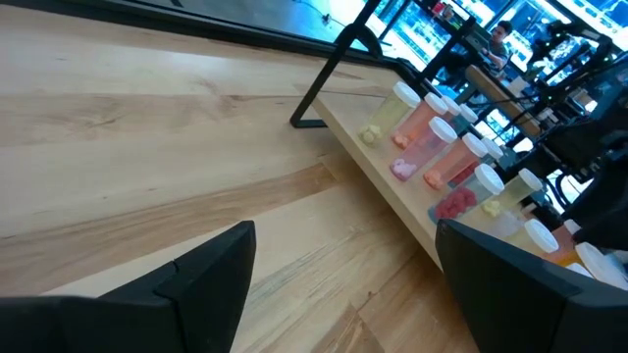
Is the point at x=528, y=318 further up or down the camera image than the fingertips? down
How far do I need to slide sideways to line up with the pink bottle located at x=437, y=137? right: 3.6 inches
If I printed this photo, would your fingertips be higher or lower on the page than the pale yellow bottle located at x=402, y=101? lower
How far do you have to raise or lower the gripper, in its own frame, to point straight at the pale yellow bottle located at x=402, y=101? up: 1.0 inches
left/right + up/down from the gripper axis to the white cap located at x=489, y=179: right: 4.9 inches, then down: 1.2 inches
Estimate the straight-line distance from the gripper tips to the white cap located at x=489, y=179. 7.4 inches
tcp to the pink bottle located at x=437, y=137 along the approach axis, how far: 6.7 inches
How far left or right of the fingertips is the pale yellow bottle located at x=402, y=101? right: 2.5 inches
